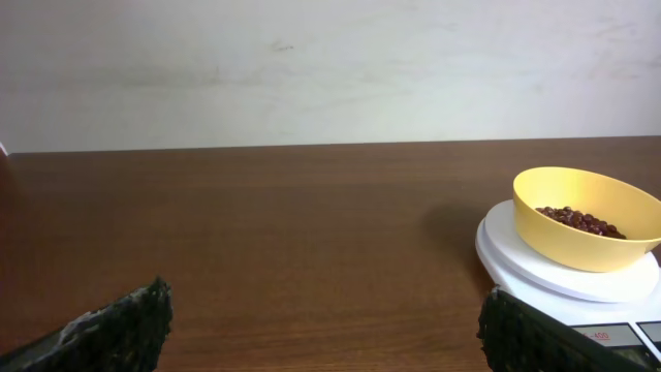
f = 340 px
the pale-yellow bowl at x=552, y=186 lateral offset from jaws = right 23 centimetres
L/R of the scale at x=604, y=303 w.r.t. gripper = right
camera range to the pale-yellow bowl = 35 centimetres
camera-to-scale distance = 27 centimetres
